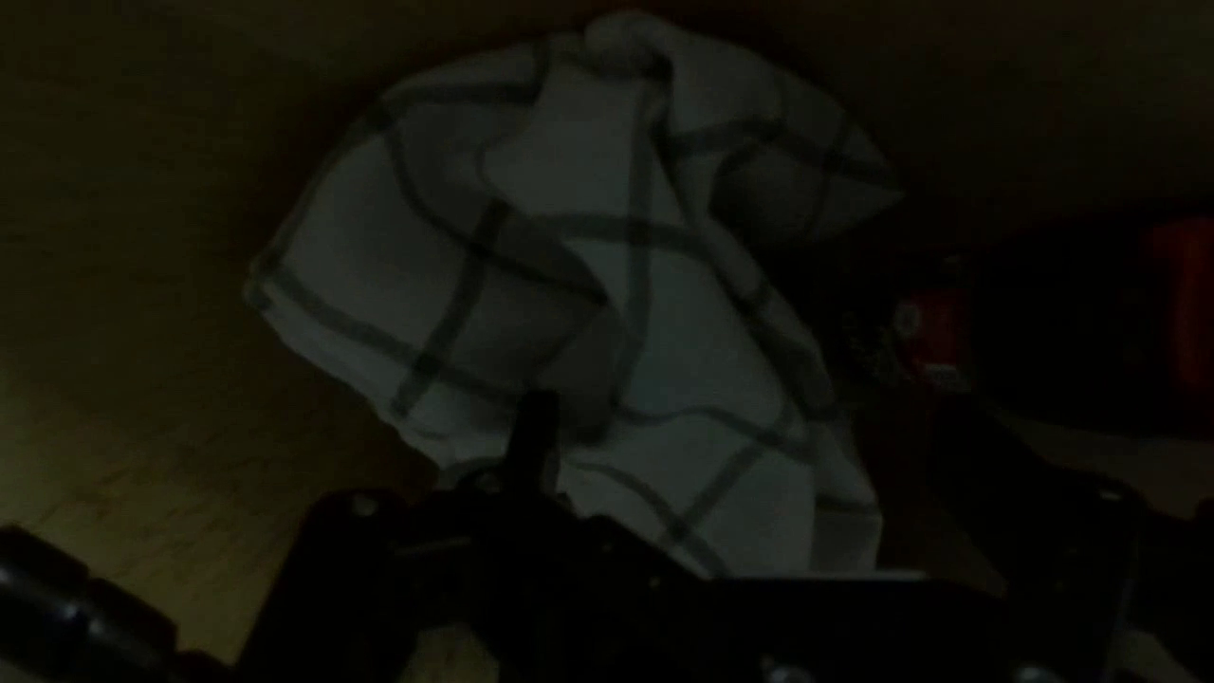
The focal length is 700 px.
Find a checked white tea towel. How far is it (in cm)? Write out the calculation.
Location: (507, 254)
Edges: (561, 419), (717, 41)
Size in the image = √((717 - 561)² + (419 - 41)²) = 409 px
Real size ≈ 8.3 cm
Depth = focal length × real size / size in the image = 700 × 8.3 / 409 = 14.2 cm
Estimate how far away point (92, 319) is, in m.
0.129
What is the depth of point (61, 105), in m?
0.098
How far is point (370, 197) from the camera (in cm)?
13.8
